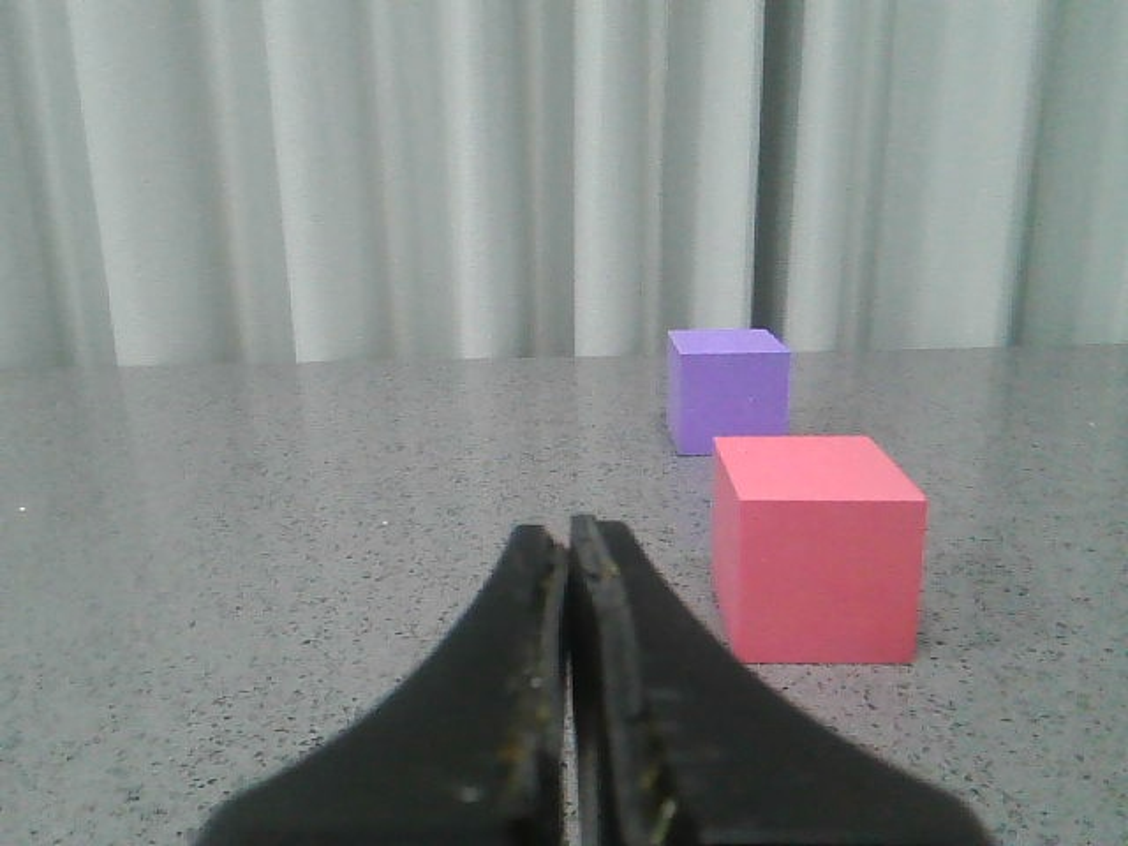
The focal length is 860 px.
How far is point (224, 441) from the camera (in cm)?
53.2
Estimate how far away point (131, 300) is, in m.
0.699
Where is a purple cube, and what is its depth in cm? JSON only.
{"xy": [727, 388], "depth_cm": 47.8}
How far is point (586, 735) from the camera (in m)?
0.102
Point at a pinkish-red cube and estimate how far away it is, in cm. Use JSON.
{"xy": [820, 519], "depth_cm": 28.0}
